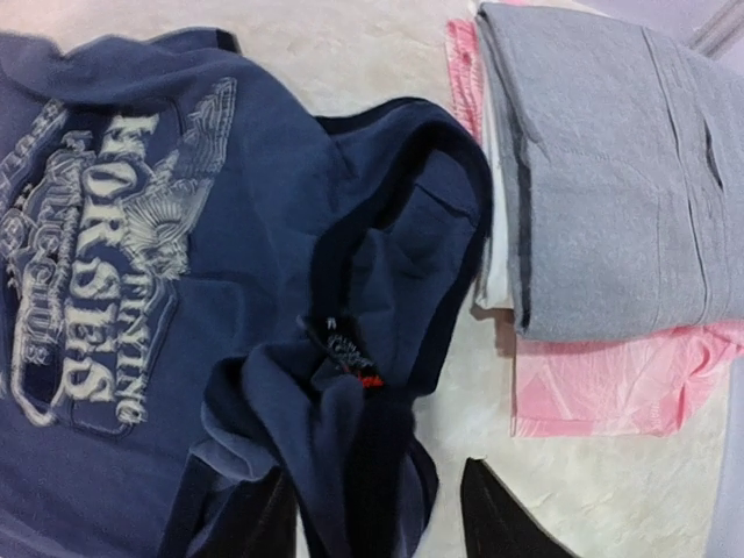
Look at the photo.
**If the camera were level and pointing due south, would the pink cloth located at column 642, row 386 be toward the west or east?
[A] east
[B] west**
B

**If air were blown at the grey cloth located at column 621, row 124 from the outside inward toward the photo's middle, which way would the grey cloth located at column 621, row 124 be pushed, left or right?
[A] right
[B] left**
B

